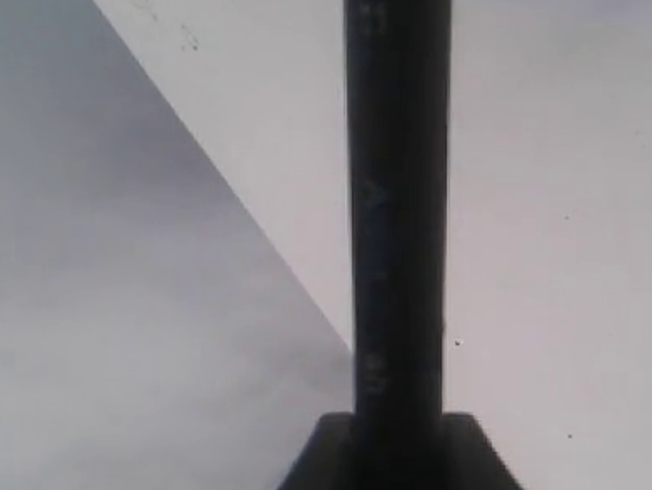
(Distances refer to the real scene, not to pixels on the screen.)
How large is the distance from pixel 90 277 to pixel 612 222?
23.3 centimetres

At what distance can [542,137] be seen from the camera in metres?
0.210

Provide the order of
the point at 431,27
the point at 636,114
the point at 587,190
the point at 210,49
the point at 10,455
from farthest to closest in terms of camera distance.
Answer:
the point at 10,455 → the point at 210,49 → the point at 587,190 → the point at 636,114 → the point at 431,27

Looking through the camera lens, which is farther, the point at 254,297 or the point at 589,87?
the point at 254,297

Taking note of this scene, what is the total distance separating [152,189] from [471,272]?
174mm

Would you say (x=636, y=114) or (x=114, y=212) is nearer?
(x=636, y=114)

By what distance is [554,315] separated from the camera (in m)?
0.240

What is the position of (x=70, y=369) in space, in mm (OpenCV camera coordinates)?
(-105, 52, 351)

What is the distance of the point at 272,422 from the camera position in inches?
14.68

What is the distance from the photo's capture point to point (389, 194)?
9.1cm

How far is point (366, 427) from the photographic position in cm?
10.0

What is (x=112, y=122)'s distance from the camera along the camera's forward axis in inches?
14.79

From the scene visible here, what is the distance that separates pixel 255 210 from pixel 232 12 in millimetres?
87

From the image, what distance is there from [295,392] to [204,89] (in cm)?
14.5

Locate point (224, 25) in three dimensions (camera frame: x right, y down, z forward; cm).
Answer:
(-3.5, -7.6, 29.0)

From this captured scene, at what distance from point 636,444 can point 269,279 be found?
0.634 feet

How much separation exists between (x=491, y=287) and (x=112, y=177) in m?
0.191

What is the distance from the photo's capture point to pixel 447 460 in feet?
0.326

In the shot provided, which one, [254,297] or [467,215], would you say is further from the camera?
[254,297]

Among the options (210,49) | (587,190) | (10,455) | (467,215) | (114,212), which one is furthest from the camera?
(114,212)

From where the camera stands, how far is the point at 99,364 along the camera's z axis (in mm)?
356

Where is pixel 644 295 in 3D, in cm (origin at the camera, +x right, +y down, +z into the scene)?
(8.4, 1.3, 21.2)

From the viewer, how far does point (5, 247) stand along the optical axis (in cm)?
34.9
